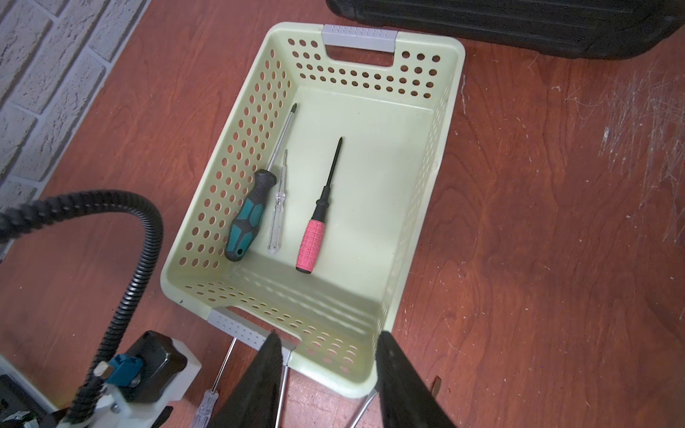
In the approach direction, what's the distance between the fingertips and the pale green bin @ <386, 107>? A rough figure will do. Answer in a sentence. Projected onto the approach axis, the distance from the fingertips to the pale green bin @ <386, 107> comes to 27 cm.
In the approach direction, what's the distance between the fingertips and the teal-handled screwdriver @ <243, 226>? A rough figure will do. Answer in a sentence. Projected onto the approach axis, the distance from the fingertips to the teal-handled screwdriver @ <243, 226> comes to 18 cm.
In image terms, is the pale green bin @ <386, 107> left of the end effector? Yes or no? No
End effector frame, image vertical: up or down toward the pale green bin @ <386, 107>? Answer in a sentence. Aiming the end effector at the pale green bin @ <386, 107> requires, in the camera image, a move up.
sideways offset the teal-handled screwdriver @ <243, 226> vs gripper
A rough figure will do. Answer in a sentence. The arm's lateral step to align the jaws with the teal-handled screwdriver @ <243, 226> is 11 cm to the left.
